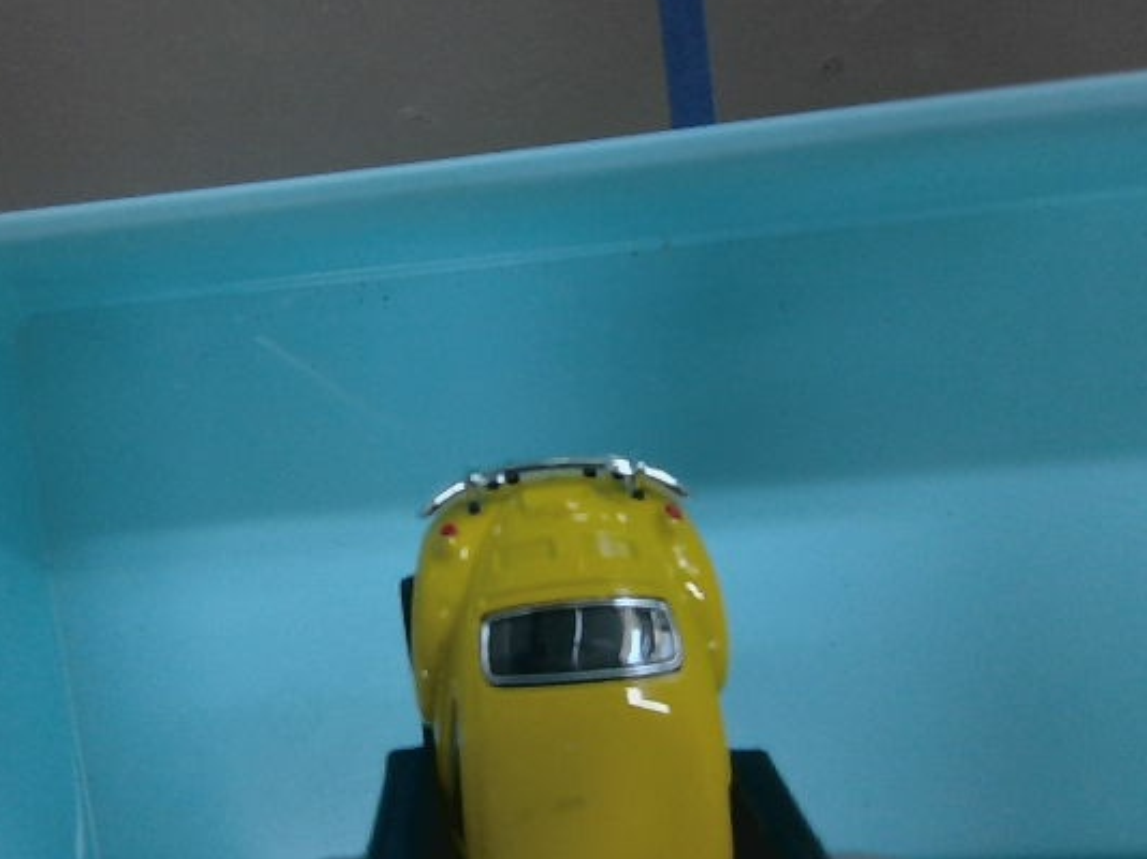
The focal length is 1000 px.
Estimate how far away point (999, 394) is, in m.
0.229
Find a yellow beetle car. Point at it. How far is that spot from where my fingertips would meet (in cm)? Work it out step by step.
Where the fingertips would meet: pixel (578, 806), depth ≈ 16.0 cm
Yellow beetle car: pixel (570, 634), depth ≈ 13.1 cm
Forward = object depth − fingertip depth = 13.1 − 16.0 = -2.9 cm
Right of the fingertips ≈ -0.3 cm
Down from the fingertips ≈ -3.3 cm
Straight-line distance = √(forward² + right² + down²) = √((-2.9)² + (-0.3)² + (-3.3)²) = 4.4 cm
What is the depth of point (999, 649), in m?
0.238
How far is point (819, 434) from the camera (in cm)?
23.5
